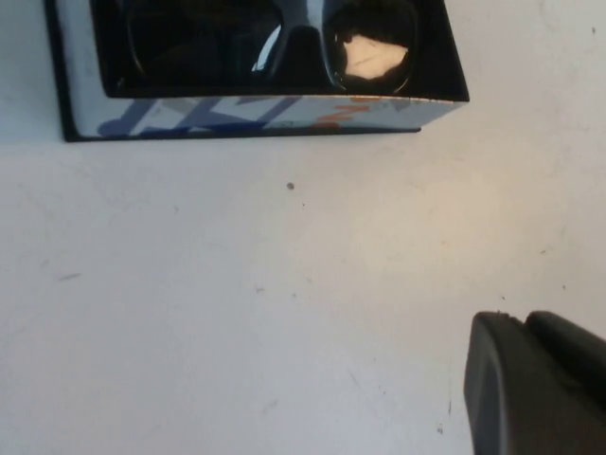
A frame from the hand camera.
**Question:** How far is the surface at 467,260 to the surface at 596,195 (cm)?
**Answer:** About 12.1 cm

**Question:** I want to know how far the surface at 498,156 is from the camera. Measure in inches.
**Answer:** About 12.1 in

